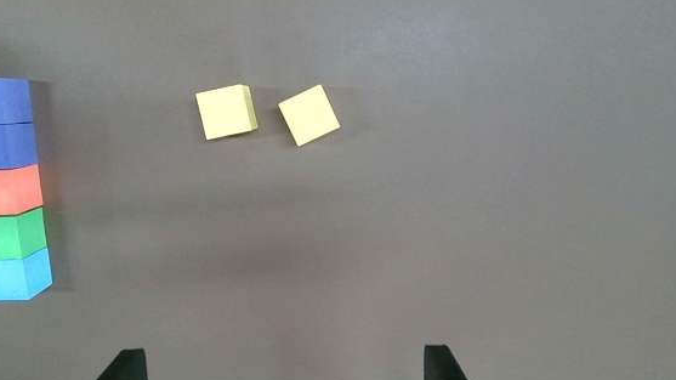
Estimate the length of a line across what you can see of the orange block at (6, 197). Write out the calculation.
Physical span: about 6.0 cm
Edges: (4, 170), (8, 214)
Apparent span = sqrt((8 - 4)^2 + (214 - 170)^2) = 44 px
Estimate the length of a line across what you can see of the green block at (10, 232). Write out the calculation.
Physical span: about 5.8 cm
Edges: (8, 216), (15, 257)
Apparent span = sqrt((15 - 8)^2 + (257 - 216)^2) = 42 px
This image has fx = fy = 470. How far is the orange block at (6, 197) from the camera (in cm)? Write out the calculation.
Distance from the camera = focal length * physical span / apparent span = 470 * 6.0 / 44 = 64.1 cm
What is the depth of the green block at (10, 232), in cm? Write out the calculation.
Distance from the camera = focal length * physical span / apparent span = 470 * 5.8 / 42 = 64.9 cm
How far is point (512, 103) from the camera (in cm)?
65.3
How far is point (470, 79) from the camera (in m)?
0.649
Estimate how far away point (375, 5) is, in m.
0.637
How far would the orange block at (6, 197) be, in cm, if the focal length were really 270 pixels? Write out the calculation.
Distance from the camera = focal length * physical span / apparent span = 270 * 6.0 / 44 = 36.8 cm
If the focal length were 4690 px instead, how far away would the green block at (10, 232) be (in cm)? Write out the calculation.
Distance from the camera = focal length * physical span / apparent span = 4690 * 5.8 / 42 = 647.7 cm
